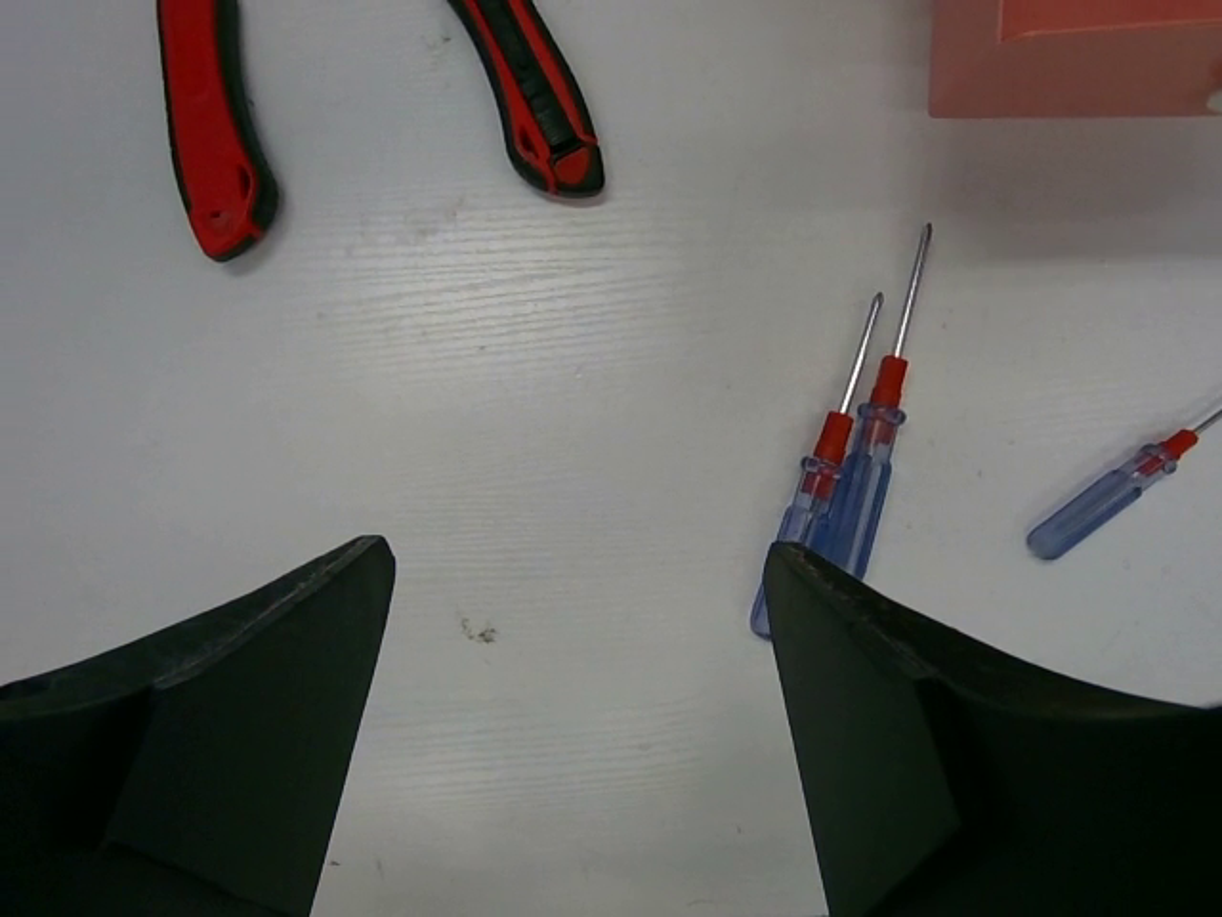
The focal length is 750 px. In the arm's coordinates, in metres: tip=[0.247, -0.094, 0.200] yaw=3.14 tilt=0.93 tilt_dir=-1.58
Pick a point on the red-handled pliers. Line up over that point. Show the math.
Red-handled pliers: at (210, 134)
Where the gripper would land: (592, 528)
Offset right in the picture ≈ -0.167 m
Offset up in the picture ≈ 0.172 m
Picture right, in the arm's axes = (cos(yaw), sin(yaw)) = (cos(3.14), sin(3.14)) = (-1.000, 0.002)
Picture up, in the arm's axes = (-sin(yaw), cos(yaw)) = (-0.002, -1.000)
Move = offset right × picture right + offset up × picture up = -0.167 × (-1.000, 0.002) + 0.172 × (-0.002, -1.000) = (0.167, -0.172) m
New position = tip + move = (0.247, -0.094) + (0.167, -0.172) = (0.414, -0.266) m
Distance to move = √(0.167² + (-0.172)²) = 0.240 m
Lined up before the move (within 0.02 m)? 0.240 ≥ 0.02, so no
